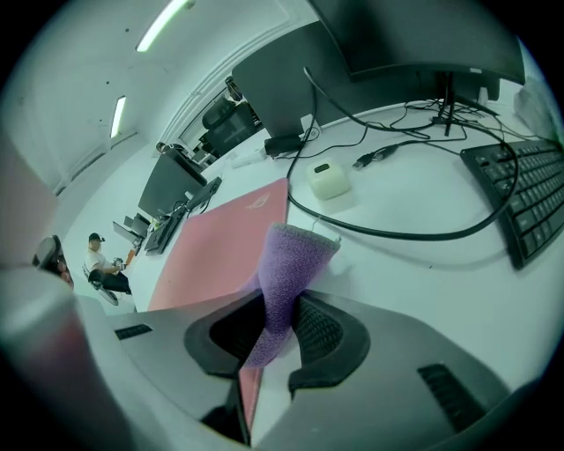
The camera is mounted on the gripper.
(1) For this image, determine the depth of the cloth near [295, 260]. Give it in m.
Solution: 0.086 m
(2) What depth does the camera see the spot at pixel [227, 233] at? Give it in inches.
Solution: 9.7 in
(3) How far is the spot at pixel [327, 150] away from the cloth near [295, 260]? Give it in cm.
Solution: 25.2 cm
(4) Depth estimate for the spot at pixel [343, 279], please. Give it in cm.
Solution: 11.1 cm
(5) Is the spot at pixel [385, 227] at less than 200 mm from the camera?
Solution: Yes
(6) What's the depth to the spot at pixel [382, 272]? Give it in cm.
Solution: 9.6 cm
